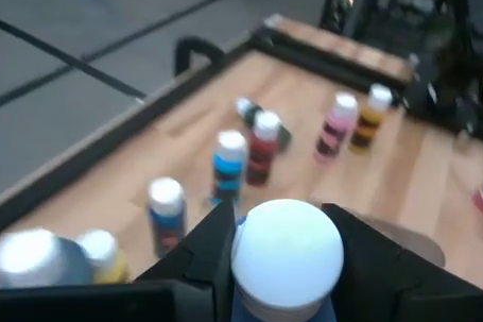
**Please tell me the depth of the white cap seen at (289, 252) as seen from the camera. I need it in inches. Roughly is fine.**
Close to 3 inches.

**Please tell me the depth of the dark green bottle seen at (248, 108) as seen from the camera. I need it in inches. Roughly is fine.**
Close to 20 inches.

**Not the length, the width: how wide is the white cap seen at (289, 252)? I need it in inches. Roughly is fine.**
It measures about 1 inch.

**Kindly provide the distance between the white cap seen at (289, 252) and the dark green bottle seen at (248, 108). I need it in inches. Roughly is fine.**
Close to 17 inches.

